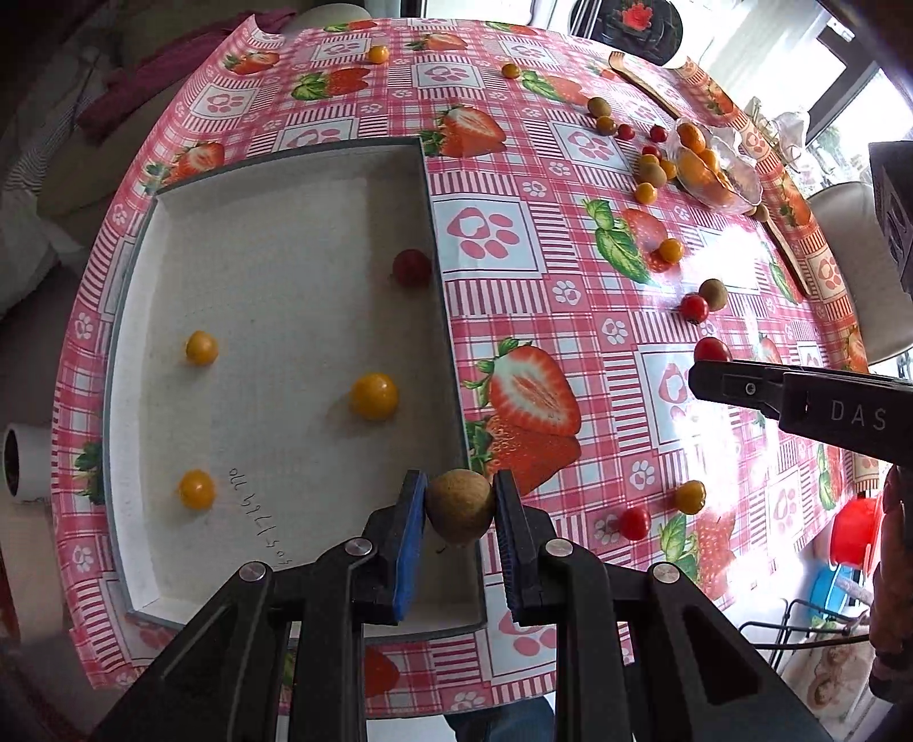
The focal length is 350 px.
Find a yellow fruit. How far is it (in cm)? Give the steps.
Position in the image: (372, 398)
Opposite edges: (350, 396), (398, 396)
Apparent size = 398 - 350 = 48 px
True size ≈ 2.4 cm
Depth = focal length * true size / apparent size = 350 * 2.4 / 48 = 17.5 cm
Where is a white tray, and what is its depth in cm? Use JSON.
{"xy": [271, 253], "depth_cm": 19.5}
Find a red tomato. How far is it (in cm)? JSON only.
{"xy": [708, 349], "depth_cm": 14.5}
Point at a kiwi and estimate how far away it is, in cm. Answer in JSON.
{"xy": [457, 498], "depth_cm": 11.0}
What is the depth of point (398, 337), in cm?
19.3
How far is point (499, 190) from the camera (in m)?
0.23
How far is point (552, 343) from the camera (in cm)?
20.9
